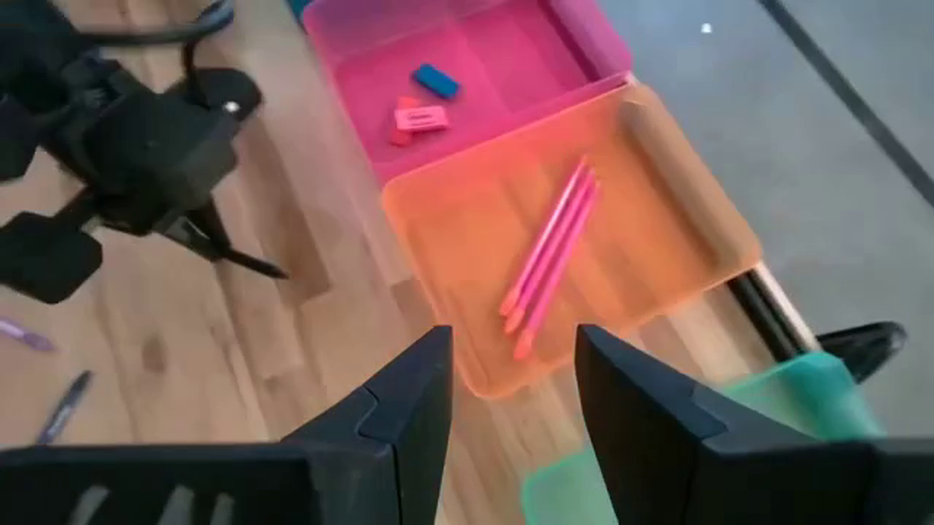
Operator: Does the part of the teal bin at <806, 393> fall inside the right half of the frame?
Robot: yes
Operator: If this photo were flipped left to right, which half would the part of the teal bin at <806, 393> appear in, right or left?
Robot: left
